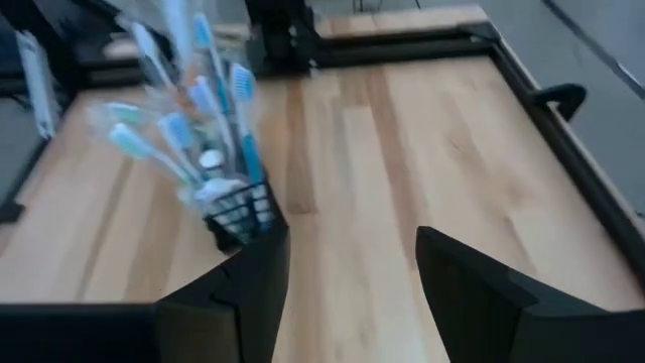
what's the forward distance to the toothbrush near <135, 145> from the fingertips along the tool axis
Use a full sentence.
Only counting the approach direction, the toothbrush near <135, 145> is forward of the fingertip plane by 13.7 centimetres.
How far does the toothbrush near <135, 145> sit to either side of the jaws? Use a full sentence.
Centering the tool tip on the toothbrush near <135, 145> calls for a sideways translation of 14.9 centimetres to the left.
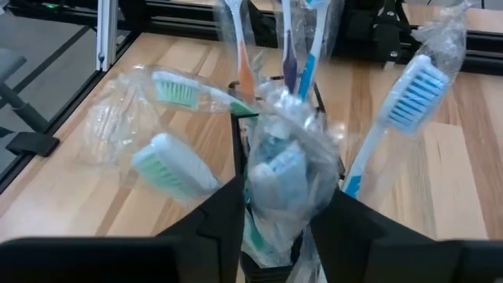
How far does the toothbrush near <418, 91> sit to either side of the jaws? Use a full sentence.
Centering the tool tip on the toothbrush near <418, 91> calls for a sideways translation of 5.3 centimetres to the right.
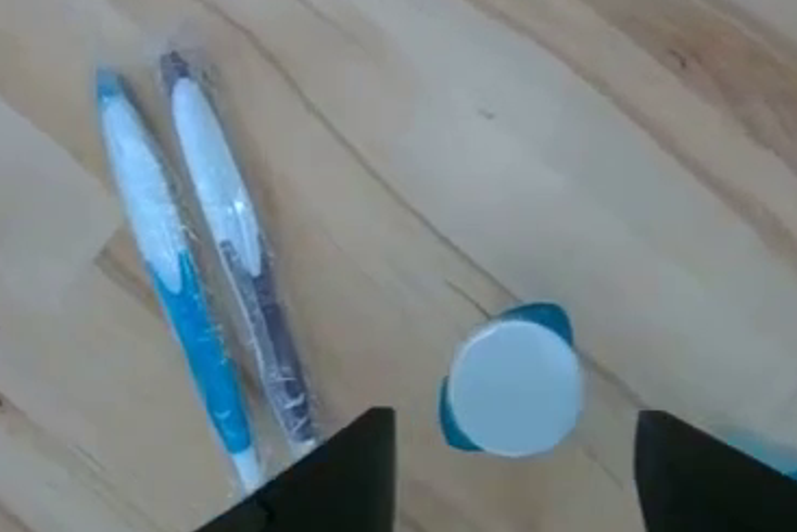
How far does the toothbrush near <137, 170> sit to either side of the jaws? Use a full sentence.
Centering the tool tip on the toothbrush near <137, 170> calls for a sideways translation of 10.2 centimetres to the left.
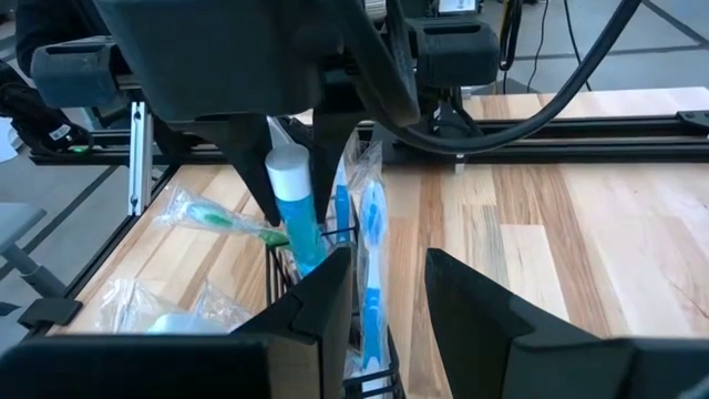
How far does the blue white-capped tube near <289, 156> sit to either side of the jaws? Use a full sentence.
Centering the tool tip on the blue white-capped tube near <289, 156> calls for a sideways translation of 4.2 centimetres to the left.
